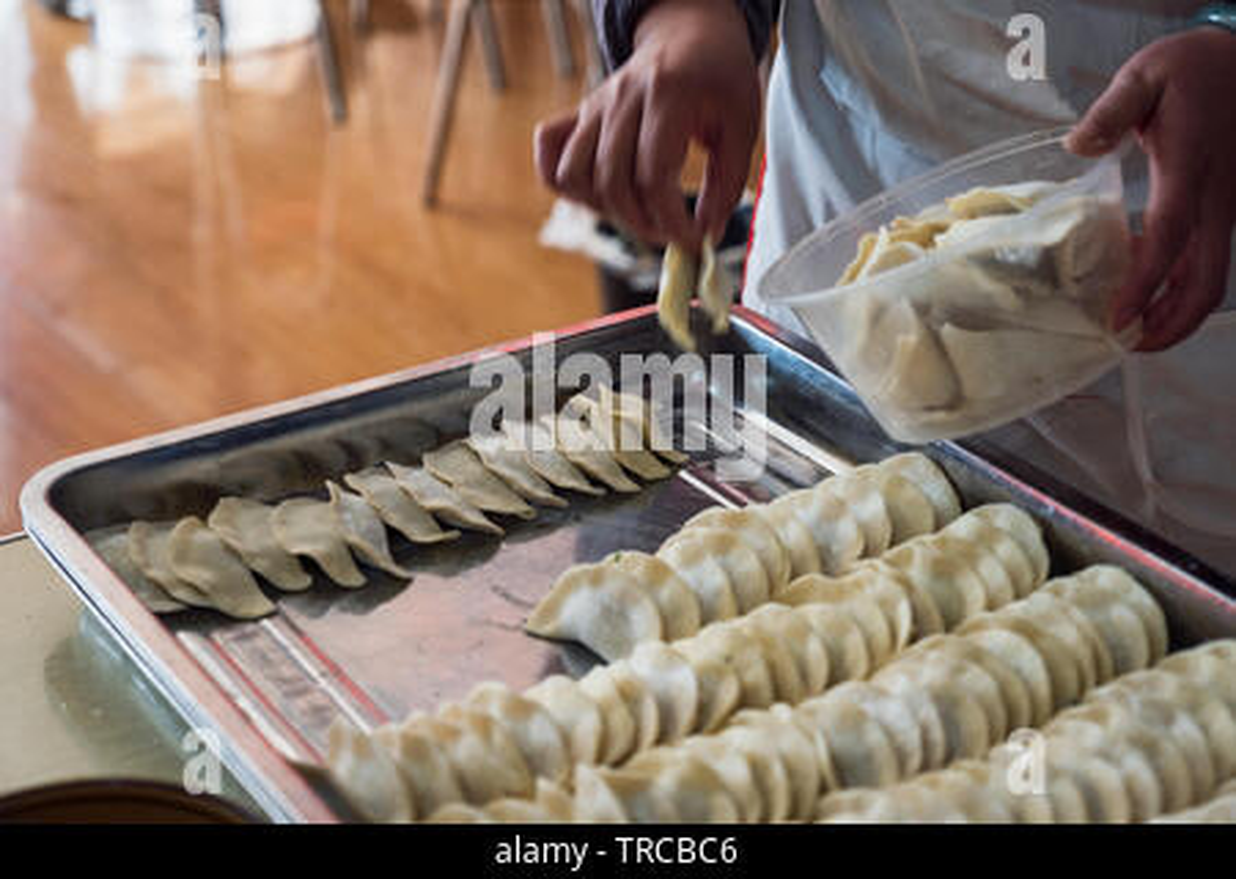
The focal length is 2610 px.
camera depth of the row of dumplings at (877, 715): 1.2 m
